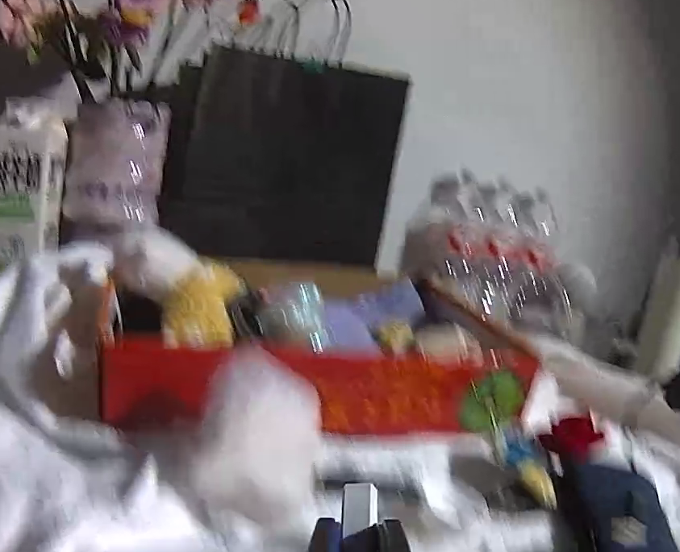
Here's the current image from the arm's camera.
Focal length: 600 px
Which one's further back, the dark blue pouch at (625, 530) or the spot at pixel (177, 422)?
The spot at pixel (177, 422)
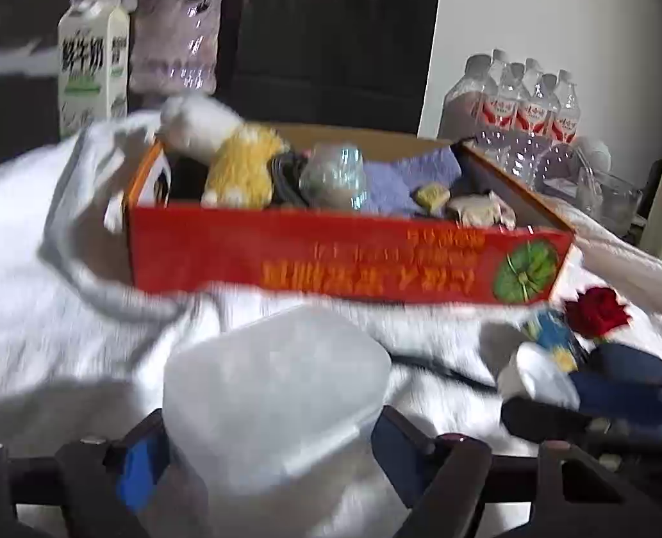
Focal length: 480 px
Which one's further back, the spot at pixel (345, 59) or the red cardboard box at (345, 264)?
The spot at pixel (345, 59)
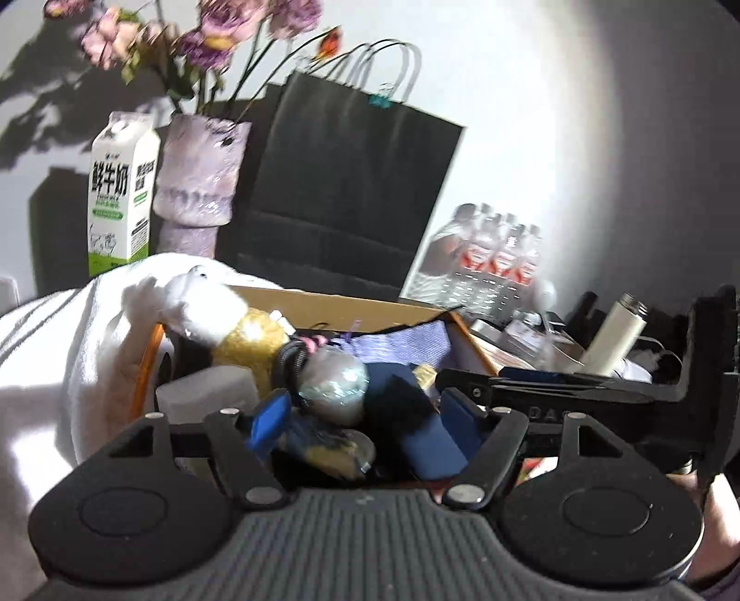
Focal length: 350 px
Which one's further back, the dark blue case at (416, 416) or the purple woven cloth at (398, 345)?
The purple woven cloth
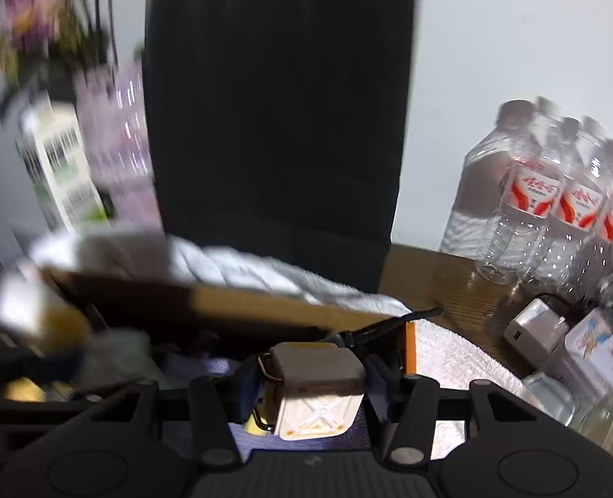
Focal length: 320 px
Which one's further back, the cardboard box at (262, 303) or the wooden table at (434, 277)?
The wooden table
